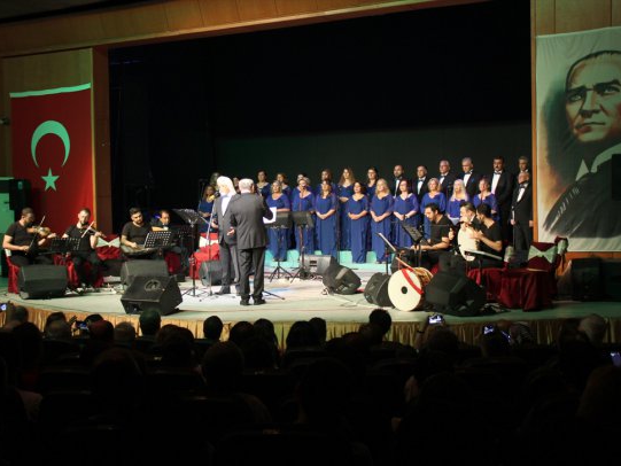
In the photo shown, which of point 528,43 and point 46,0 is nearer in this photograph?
point 46,0

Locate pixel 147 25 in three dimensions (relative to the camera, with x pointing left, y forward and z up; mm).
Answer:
(2753, 13479, 3499)

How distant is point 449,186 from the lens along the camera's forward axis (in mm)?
13889

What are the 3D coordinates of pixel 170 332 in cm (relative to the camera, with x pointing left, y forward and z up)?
(90, 513, -64)

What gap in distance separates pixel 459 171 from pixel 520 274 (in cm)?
662

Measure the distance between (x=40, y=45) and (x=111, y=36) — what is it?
1615 millimetres

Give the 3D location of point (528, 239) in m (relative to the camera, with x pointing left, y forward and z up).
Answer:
(-3.41, 12.63, -0.10)

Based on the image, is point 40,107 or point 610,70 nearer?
point 610,70

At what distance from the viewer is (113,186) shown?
50.2 ft

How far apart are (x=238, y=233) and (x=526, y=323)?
3443 millimetres

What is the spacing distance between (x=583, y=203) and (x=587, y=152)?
0.69 meters

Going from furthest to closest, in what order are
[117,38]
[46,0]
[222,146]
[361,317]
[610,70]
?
1. [222,146]
2. [117,38]
3. [610,70]
4. [361,317]
5. [46,0]

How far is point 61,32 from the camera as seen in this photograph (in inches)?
562

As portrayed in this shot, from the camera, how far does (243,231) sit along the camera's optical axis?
9.44 meters

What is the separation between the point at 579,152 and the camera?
10.7m

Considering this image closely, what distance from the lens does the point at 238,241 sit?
9496mm

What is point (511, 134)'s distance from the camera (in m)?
14.8

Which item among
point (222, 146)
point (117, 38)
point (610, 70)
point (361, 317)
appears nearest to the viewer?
point (361, 317)

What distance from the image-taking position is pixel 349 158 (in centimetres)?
1670

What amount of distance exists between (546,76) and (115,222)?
27.8 ft

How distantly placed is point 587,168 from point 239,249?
4.75m

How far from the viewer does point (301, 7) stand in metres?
12.3

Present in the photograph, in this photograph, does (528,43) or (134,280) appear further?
(528,43)
